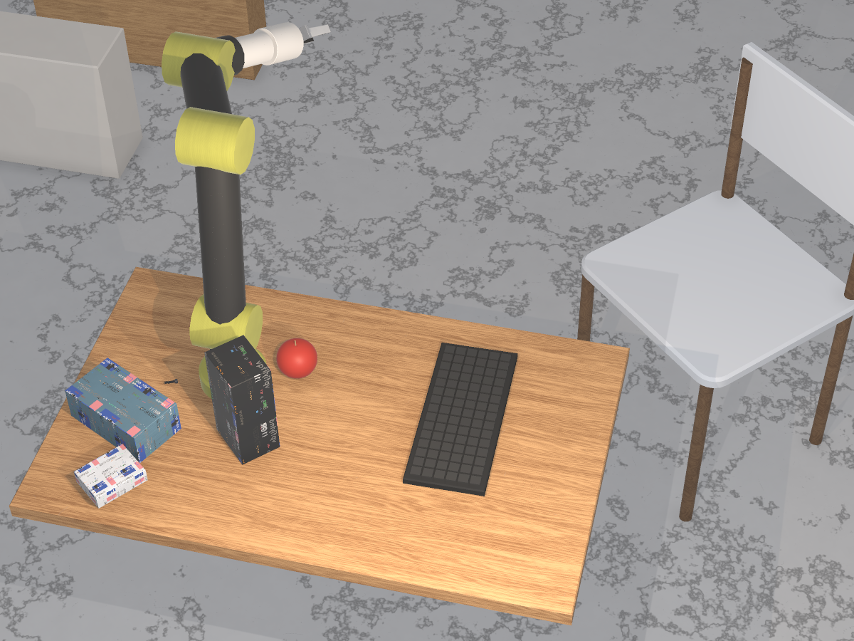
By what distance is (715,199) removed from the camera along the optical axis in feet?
11.656

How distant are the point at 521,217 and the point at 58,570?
4.926 feet

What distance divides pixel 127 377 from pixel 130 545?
3.128ft

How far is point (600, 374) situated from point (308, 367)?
19.05 inches

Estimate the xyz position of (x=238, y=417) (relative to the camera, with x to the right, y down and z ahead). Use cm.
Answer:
(-28.9, 14.8, 250.5)

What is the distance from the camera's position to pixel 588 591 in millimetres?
3393

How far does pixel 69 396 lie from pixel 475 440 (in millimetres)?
655

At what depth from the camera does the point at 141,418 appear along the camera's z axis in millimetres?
2571

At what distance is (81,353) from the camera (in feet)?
12.754

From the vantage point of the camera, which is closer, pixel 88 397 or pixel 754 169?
pixel 88 397

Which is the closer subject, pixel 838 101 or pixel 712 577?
pixel 712 577

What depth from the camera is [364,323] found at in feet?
9.183

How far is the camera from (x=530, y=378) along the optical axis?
2.705 m

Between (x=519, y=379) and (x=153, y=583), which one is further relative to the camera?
(x=153, y=583)

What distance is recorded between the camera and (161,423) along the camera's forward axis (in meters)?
2.586

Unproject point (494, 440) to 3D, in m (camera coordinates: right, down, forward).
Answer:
(0.107, 0.191, 2.594)

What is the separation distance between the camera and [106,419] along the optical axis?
8.439 feet

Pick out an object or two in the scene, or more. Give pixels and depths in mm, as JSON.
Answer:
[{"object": "keyboard", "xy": [461, 419], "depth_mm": 2622}]
